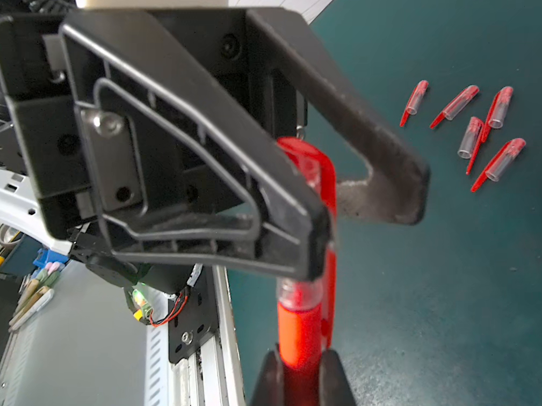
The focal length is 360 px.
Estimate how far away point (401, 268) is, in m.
0.291
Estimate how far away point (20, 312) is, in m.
0.738
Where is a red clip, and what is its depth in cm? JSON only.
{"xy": [421, 87], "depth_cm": 37.2}
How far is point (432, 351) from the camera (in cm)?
24.6
